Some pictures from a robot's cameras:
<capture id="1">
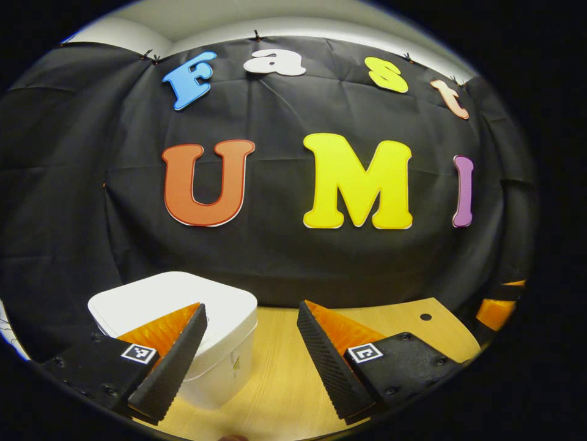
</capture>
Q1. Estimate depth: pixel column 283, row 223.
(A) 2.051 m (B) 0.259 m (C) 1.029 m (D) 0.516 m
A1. D

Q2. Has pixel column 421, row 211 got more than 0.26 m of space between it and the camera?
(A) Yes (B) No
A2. A

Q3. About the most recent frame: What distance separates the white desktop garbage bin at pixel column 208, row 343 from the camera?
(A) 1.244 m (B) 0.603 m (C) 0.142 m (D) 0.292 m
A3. C

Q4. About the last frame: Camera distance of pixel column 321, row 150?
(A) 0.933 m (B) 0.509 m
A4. B

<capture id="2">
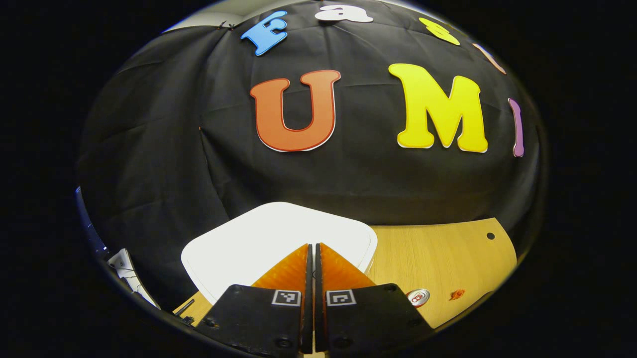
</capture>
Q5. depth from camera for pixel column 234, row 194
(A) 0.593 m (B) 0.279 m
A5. A

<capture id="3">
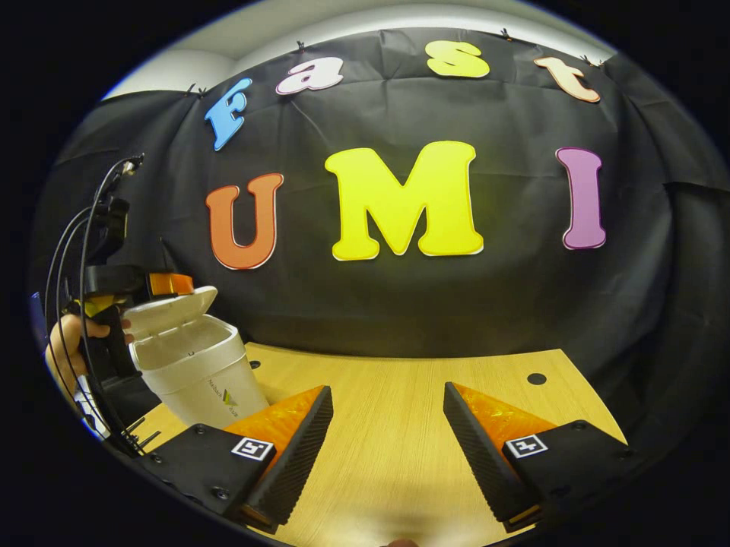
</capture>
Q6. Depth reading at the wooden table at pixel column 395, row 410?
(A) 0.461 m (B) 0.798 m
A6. A

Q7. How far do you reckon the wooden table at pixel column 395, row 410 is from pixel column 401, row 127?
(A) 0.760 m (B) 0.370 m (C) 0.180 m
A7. A

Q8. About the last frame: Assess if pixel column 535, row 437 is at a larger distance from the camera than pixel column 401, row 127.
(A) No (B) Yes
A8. A

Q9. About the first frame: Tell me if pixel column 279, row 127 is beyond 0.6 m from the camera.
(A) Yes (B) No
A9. B

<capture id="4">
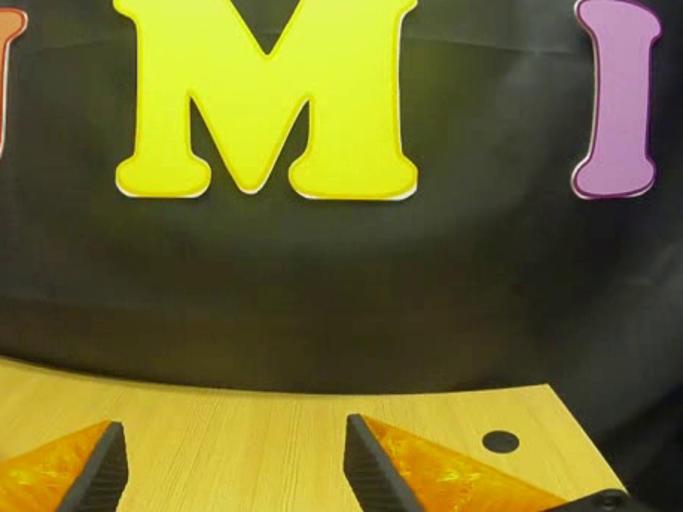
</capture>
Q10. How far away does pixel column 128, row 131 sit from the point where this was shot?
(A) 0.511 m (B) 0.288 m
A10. A

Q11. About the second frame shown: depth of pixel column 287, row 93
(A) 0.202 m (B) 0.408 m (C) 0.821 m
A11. B

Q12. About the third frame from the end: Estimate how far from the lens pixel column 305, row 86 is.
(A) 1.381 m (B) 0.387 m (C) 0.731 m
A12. B

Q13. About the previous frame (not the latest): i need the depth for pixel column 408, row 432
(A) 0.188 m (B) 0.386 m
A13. B

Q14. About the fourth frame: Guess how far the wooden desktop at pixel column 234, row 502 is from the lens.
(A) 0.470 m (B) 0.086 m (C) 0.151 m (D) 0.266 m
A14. A

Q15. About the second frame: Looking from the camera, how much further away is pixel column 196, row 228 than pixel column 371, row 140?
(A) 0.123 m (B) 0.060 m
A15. A

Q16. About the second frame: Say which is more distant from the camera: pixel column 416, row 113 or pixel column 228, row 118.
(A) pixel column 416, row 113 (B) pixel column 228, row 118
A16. B

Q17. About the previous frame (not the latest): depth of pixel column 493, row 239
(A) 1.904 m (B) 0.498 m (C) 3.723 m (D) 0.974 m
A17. B

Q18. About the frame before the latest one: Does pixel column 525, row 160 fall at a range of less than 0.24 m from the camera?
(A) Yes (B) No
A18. B

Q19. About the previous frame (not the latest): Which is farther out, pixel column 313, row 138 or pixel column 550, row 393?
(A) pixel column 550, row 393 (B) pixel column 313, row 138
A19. B

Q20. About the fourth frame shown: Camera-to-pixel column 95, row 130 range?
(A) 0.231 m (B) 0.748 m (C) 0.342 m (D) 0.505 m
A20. D

